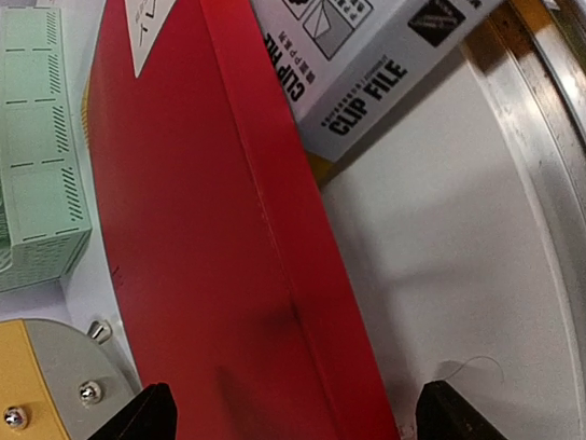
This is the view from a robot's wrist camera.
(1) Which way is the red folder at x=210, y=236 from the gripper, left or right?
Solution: left
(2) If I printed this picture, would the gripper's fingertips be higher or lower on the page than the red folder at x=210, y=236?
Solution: lower
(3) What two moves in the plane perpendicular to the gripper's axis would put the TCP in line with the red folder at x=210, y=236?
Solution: 2.5 centimetres to the left / 3.8 centimetres up
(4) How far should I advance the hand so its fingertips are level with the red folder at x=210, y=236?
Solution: 3.0 centimetres
